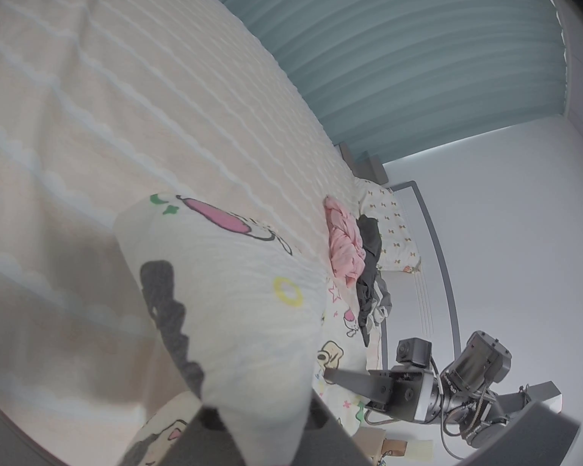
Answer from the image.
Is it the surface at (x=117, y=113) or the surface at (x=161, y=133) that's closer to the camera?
I'd say the surface at (x=117, y=113).
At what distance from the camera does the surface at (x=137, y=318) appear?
Looks like 4.9 in.
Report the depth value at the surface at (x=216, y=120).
That's 11.6 in.
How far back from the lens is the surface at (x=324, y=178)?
The camera is 29.8 in from the surface at (x=324, y=178).
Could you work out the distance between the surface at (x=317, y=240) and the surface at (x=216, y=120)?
About 14.0 in apart.
